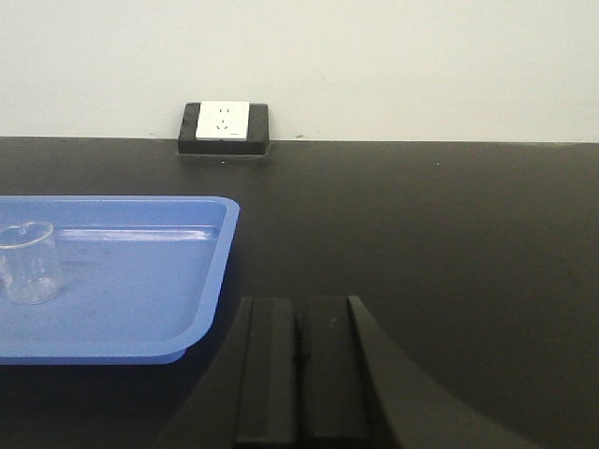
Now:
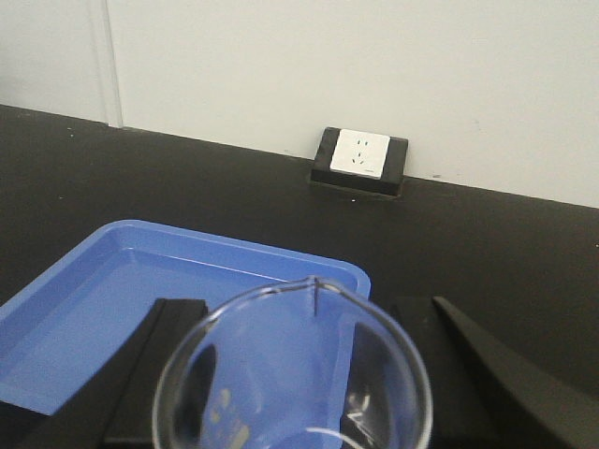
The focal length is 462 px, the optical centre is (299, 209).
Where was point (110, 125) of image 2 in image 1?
out of view
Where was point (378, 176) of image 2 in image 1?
[244, 137]
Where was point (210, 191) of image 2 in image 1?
[70, 172]
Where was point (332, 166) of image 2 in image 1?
[198, 135]
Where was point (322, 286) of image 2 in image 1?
moved
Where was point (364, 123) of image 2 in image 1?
[223, 94]
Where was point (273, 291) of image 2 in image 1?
moved
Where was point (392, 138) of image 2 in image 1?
[252, 104]
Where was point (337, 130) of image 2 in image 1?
[198, 104]
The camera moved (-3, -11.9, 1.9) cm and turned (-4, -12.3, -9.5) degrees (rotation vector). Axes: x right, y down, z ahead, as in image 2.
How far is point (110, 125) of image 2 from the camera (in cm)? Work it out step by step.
Same point in image 1: out of view, so can't triangulate
Estimated depth ≈ 94.8 cm
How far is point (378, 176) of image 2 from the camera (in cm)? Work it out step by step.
Same point in image 1: (244, 137)
Lens distortion: small
With the camera's turn undone = (244, 137) rotated by (4, 12.3, 9.5) degrees = (359, 104)
Shift in y = 104 − 176 = -72 px
Pixels from centre = 104 − 209 = -105 px
Depth = (focal length × move down − pixels from centre × move ahead) ÷ shift = (462 × (-11.9) − (-105) × 1.9) ÷ (-72) = (-5497.8 − (-199.5)) ÷ (-72) = -5298.3 ÷ (-72) = 73.6 cm
